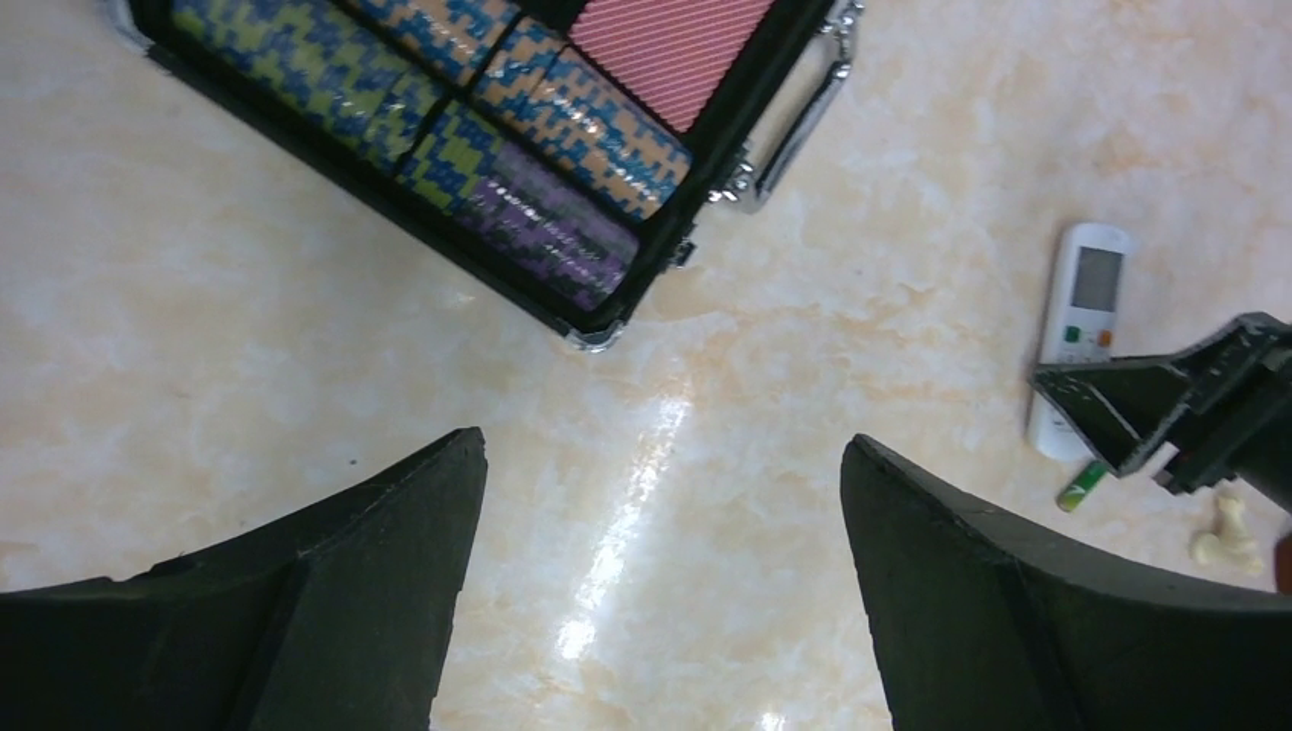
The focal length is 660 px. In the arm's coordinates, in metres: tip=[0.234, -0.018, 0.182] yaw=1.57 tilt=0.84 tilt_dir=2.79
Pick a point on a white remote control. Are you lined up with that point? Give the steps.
White remote control: pixel (1096, 247)
Going straight down, the gripper lands at: (525, 375)
Error right in the image ~ 0.352 m
Error up in the image ~ 0.070 m
Image right, in the arm's axes = (cos(yaw), sin(yaw)) = (cos(1.57), sin(1.57)) = (0.001, 1.000)
Image up, in the arm's axes = (-sin(yaw), cos(yaw)) = (-1.000, 0.001)
Move = error right * image right + error up * image up = 0.352 * (0.001, 1.000) + 0.070 * (-1.000, 0.001) = (-0.070, 0.352) m
Goal = tip + move = (0.234, -0.018) + (-0.070, 0.352) = (0.164, 0.334) m
Distance to move = sqrt((-0.070)**2 + 0.352**2) = 0.359 m
Lined up (within 0.02 m)? 0.359 >= 0.02, so no
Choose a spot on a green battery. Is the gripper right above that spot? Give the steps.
Green battery: pixel (1084, 486)
Going straight down, the gripper lands at: (525, 375)
Error right in the image ~ 0.368 m
Error up in the image ~ -0.087 m
Image right, in the arm's axes = (cos(yaw), sin(yaw)) = (cos(1.57), sin(1.57)) = (0.001, 1.000)
Image up, in the arm's axes = (-sin(yaw), cos(yaw)) = (-1.000, 0.001)
Move = error right * image right + error up * image up = 0.368 * (0.001, 1.000) + (-0.087) * (-1.000, 0.001) = (0.087, 0.368) m
Goal = tip + move = (0.234, -0.018) + (0.087, 0.368) = (0.321, 0.350) m
Distance to move = sqrt(0.087**2 + 0.368**2) = 0.378 m
Lined up (within 0.02 m)? 0.378 >= 0.02, so no
